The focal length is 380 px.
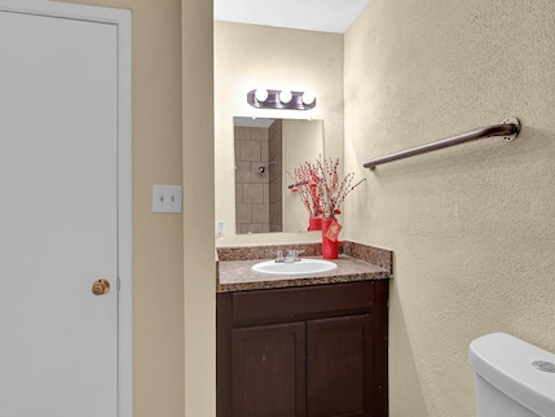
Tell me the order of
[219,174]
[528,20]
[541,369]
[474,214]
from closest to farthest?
[541,369] < [528,20] < [474,214] < [219,174]

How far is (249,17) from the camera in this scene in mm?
2261

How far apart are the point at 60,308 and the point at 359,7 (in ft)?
6.89

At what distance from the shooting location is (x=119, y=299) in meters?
1.55

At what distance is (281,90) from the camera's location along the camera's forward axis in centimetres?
236

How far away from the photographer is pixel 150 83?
1.61 m

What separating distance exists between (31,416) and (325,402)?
4.05ft

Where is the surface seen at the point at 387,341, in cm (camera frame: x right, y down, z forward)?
(56, 68, 189)

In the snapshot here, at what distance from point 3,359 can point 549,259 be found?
1885mm

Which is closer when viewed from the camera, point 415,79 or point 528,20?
point 528,20

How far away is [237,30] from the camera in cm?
232

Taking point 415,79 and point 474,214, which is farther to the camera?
point 415,79

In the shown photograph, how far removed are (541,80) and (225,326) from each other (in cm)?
146

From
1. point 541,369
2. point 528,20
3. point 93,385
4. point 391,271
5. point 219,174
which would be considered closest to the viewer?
point 541,369

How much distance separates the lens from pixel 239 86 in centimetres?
231

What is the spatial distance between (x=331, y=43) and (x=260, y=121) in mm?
698

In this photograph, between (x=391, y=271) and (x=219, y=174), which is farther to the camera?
(x=219, y=174)

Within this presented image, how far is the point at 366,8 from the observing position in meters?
2.13

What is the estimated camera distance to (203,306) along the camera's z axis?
141 centimetres

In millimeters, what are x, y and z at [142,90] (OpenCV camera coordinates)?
(-547, -481, 1598)

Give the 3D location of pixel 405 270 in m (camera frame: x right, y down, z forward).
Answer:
(0.59, 0.29, 1.73)

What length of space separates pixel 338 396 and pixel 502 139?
1370 millimetres

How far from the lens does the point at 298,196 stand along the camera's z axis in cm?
238
